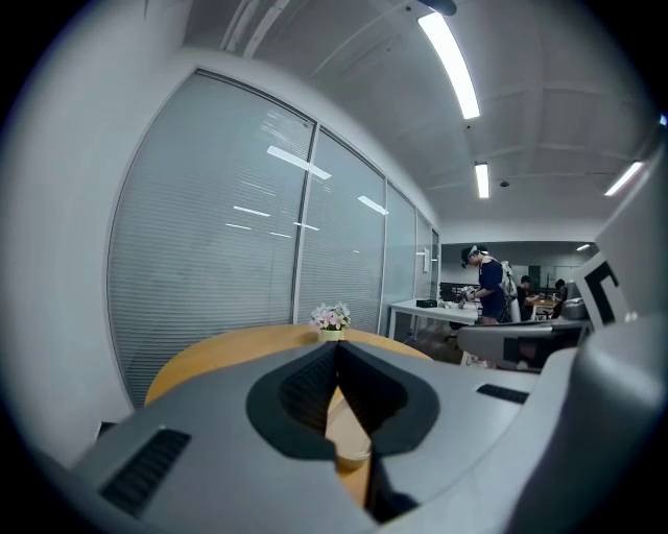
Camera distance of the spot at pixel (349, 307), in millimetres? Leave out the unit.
1390
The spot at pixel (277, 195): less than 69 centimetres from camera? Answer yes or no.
No
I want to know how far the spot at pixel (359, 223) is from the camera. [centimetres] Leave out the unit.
145.0
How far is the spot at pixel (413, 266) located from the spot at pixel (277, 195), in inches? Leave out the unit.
90.3
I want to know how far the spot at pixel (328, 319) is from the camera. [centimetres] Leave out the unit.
66.0
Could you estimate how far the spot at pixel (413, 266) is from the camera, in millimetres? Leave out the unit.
2431
